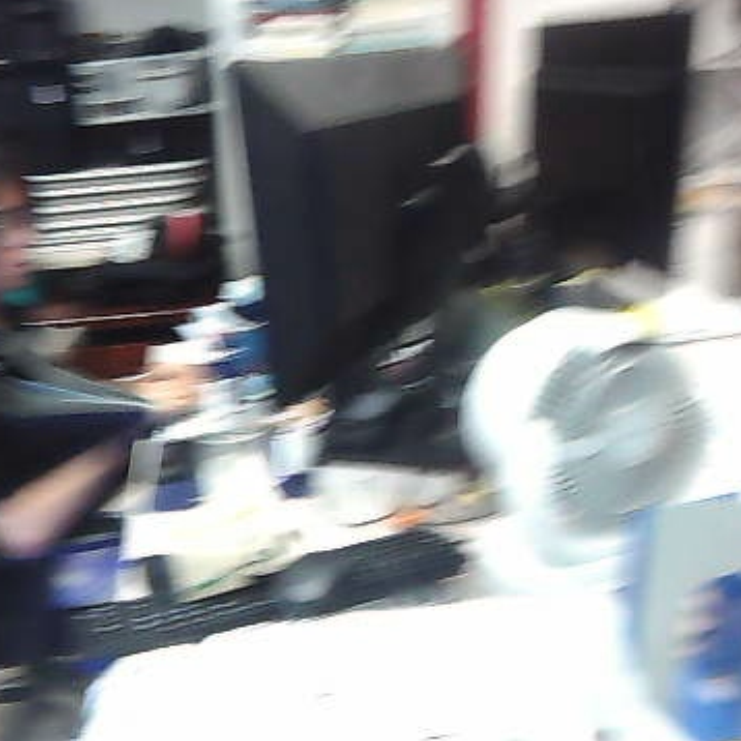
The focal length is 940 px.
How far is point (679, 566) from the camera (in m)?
0.734
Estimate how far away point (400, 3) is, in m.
2.888
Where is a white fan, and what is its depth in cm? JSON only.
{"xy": [584, 421], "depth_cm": 90.2}
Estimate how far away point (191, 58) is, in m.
3.121
